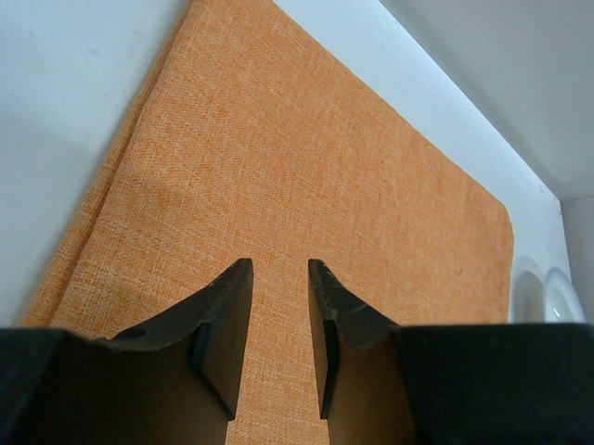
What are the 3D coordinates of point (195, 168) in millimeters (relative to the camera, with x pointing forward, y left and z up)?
(223, 64, 36)

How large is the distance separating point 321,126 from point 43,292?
23.0 centimetres

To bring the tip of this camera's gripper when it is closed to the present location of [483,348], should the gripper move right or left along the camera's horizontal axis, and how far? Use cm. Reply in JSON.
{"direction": "right", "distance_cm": 2.3}

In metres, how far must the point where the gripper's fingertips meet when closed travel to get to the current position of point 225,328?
0.054

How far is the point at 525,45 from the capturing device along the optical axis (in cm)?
50.6

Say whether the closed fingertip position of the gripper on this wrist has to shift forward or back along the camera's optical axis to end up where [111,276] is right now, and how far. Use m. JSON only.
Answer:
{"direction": "forward", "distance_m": 0.023}

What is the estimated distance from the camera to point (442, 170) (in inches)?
16.63

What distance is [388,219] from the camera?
1.124 feet

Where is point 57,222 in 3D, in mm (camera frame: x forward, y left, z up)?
(178, 120, 2)

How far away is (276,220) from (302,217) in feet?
0.083

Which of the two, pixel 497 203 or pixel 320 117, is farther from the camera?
pixel 497 203

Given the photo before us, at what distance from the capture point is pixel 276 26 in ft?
0.937

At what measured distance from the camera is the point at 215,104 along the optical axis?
0.787ft

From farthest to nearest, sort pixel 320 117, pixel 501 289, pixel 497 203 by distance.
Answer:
pixel 497 203 > pixel 501 289 > pixel 320 117

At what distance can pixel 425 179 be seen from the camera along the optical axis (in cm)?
39.8

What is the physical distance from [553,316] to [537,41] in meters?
0.417

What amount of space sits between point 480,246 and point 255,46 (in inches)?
13.50

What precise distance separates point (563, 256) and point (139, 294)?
2.608 feet

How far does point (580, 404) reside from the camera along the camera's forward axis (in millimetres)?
30

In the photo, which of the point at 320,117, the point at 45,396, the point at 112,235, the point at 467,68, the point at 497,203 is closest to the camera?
the point at 45,396

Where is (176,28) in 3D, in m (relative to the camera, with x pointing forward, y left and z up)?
(0.238, 0.081, 0.132)

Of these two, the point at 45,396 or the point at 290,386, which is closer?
the point at 45,396

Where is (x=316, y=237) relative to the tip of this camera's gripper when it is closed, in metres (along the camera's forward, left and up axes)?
(0.131, -0.019, 0.008)

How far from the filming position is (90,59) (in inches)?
8.14

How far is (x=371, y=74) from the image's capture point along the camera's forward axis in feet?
1.292

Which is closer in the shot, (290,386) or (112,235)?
(112,235)

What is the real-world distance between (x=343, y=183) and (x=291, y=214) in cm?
6.9
